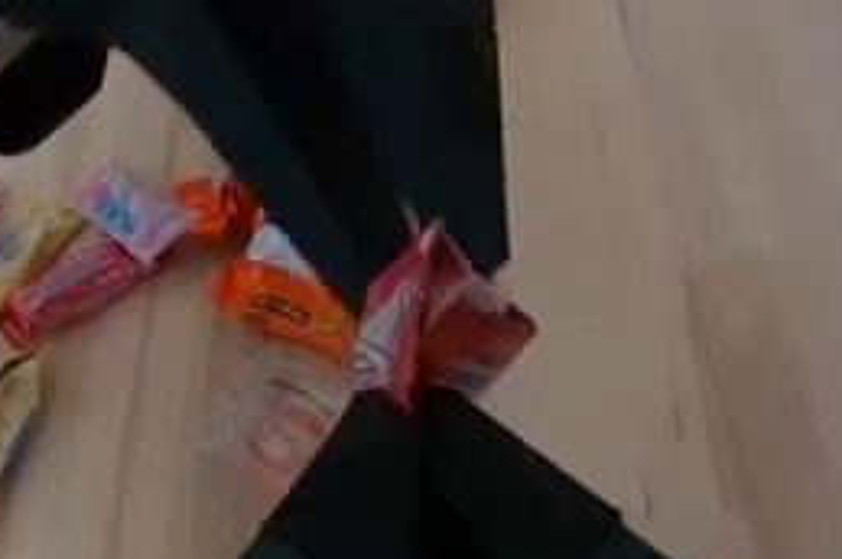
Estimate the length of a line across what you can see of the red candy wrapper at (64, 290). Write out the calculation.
True span ~ 4.8 cm
Opposite edges: (0, 331), (127, 252)
Span in the image = sqrt((127 - 0)**2 + (331 - 252)**2) = 150 px
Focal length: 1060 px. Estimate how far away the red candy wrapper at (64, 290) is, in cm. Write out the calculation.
Depth = focal length * true span / span in the image = 1060 * 4.8 / 150 = 33.9 cm
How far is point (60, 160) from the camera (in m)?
0.397
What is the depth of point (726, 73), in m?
0.323
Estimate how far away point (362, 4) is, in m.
0.129
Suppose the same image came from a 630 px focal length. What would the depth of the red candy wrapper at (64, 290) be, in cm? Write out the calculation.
Depth = focal length * true span / span in the image = 630 * 4.8 / 150 = 20.2 cm
